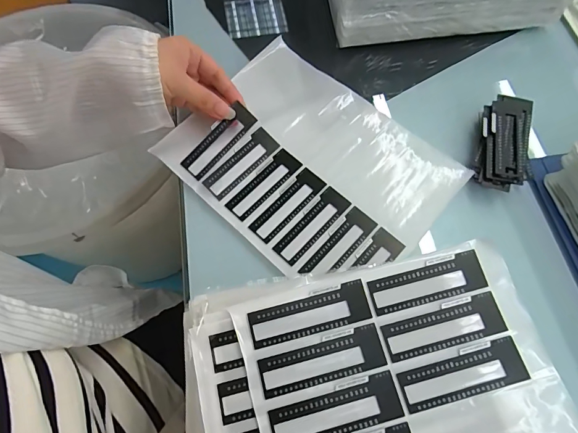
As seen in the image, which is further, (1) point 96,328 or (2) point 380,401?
(1) point 96,328

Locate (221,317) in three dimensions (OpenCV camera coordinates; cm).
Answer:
(-4.8, 7.3, 26.2)

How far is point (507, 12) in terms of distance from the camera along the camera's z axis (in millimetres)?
415

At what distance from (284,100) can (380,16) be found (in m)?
0.142

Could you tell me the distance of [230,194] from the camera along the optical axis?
35.9 cm

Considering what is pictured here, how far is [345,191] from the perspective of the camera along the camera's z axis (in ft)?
1.184

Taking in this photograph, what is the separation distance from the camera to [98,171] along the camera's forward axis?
716mm

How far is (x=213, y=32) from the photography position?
0.545 m

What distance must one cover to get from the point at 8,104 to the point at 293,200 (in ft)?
0.860

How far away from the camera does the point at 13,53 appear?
0.315m

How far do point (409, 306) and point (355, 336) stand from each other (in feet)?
0.150

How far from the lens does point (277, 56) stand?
409mm

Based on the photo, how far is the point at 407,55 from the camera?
454 mm

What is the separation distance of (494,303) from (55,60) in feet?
1.331

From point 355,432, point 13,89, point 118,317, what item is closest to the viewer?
point 355,432

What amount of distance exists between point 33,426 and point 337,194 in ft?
0.967

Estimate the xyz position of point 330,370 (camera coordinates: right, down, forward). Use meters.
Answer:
(0.029, 0.106, 0.251)

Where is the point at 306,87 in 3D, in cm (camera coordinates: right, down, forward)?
(2.0, -14.3, 40.2)

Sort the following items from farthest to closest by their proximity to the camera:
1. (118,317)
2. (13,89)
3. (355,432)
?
(118,317) > (13,89) > (355,432)

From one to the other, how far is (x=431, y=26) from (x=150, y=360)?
0.508 metres

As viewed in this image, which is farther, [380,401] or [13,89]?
[13,89]

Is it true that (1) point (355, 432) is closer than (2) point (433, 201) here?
Yes

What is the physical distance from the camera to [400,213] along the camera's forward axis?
0.351m
